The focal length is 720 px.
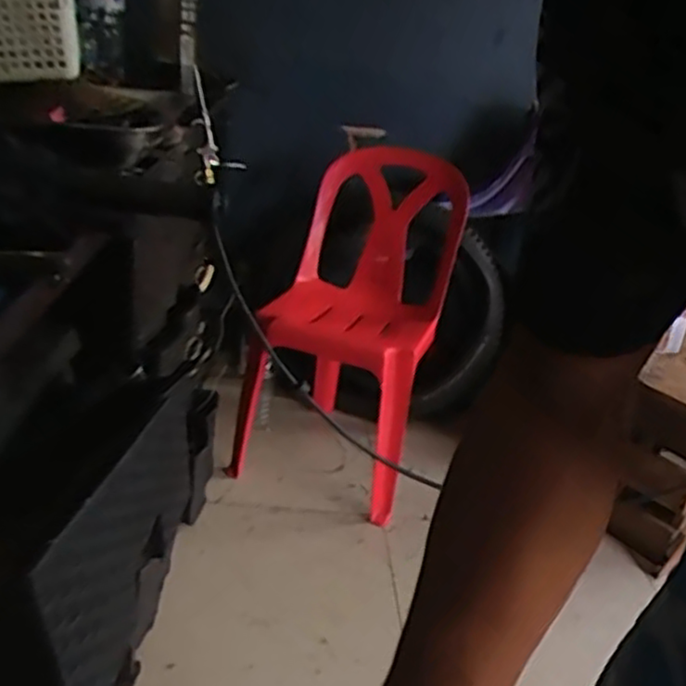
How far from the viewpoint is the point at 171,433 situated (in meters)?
0.649

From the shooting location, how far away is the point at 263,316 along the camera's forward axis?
1.653 meters

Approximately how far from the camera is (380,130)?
220.6 centimetres

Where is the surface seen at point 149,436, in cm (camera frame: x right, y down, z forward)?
(-15.5, 7.5, 57.6)

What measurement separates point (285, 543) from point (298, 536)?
48mm

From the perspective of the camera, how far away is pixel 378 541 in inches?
64.45

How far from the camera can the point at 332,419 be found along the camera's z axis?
2072mm

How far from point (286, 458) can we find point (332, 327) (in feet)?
1.257

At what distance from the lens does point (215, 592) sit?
1431 millimetres

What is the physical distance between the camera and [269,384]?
1991 mm

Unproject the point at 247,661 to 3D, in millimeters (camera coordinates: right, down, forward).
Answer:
(-172, 572, 1292)

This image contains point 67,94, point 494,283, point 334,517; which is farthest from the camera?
point 494,283

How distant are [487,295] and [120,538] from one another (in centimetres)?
163.0

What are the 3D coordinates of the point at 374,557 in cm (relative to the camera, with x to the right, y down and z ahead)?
(6.8, 47.3, 158.6)

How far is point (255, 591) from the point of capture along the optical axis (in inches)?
57.04

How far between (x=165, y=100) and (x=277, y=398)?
1267 mm

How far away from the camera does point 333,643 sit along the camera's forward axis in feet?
4.457

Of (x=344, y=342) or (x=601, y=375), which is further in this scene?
(x=344, y=342)

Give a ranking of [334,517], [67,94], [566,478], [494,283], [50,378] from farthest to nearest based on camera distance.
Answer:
1. [494,283]
2. [334,517]
3. [67,94]
4. [50,378]
5. [566,478]

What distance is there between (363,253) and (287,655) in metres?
0.984

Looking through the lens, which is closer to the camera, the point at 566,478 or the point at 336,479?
the point at 566,478

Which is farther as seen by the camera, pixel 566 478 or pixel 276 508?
pixel 276 508

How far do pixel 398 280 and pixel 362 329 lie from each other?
0.559ft
